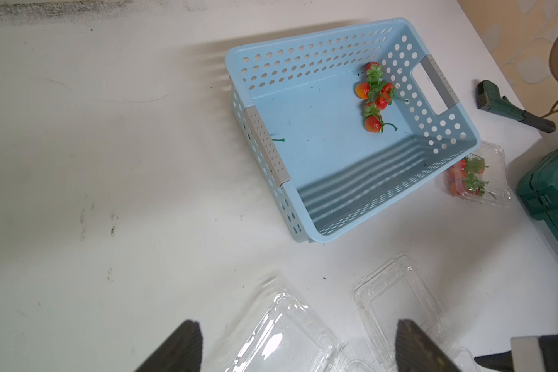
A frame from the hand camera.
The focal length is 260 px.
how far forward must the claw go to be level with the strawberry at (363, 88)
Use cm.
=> About 37.5 centimeters.
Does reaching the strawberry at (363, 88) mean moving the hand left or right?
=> Right.
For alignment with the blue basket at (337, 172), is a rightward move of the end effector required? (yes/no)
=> Yes.
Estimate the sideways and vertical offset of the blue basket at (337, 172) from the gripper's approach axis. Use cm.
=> Right 5.4 centimeters; down 5.9 centimeters.
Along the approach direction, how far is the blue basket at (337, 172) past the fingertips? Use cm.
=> About 27.0 centimeters.
